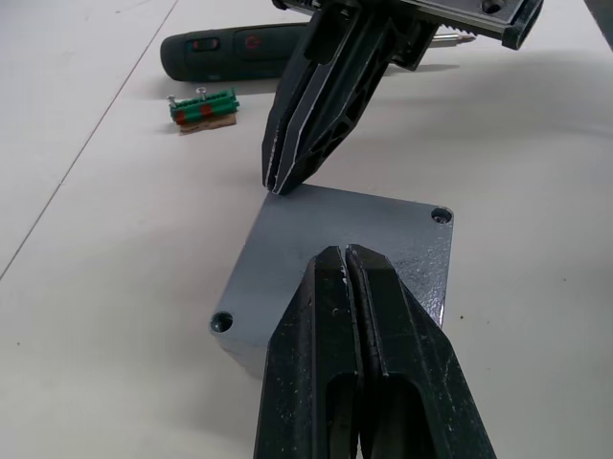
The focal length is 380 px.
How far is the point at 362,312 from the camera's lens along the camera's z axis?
67 millimetres

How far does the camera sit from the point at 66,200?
27.1 centimetres

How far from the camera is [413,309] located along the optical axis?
6.9 cm

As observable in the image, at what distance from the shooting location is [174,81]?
332 mm

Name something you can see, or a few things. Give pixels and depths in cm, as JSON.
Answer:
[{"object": "electric screwdriver", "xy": [239, 54], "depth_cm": 29.1}]

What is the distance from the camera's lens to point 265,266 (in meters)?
0.131

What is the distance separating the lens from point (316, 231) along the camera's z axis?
136 millimetres

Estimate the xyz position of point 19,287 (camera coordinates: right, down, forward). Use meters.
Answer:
(-0.182, 0.038, 0.235)

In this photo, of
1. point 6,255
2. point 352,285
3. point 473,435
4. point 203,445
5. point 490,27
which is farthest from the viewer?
point 6,255

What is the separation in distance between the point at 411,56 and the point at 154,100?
9.65 inches

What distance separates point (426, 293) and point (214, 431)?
0.119 m

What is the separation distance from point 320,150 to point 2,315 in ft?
0.737

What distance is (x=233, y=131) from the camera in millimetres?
282

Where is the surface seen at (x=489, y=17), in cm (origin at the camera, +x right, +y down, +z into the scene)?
(5.9, -6.7, 11.9)

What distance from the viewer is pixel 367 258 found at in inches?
3.24

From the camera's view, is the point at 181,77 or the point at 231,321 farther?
the point at 181,77

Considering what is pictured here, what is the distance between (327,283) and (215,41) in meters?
0.281

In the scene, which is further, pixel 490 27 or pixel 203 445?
pixel 203 445
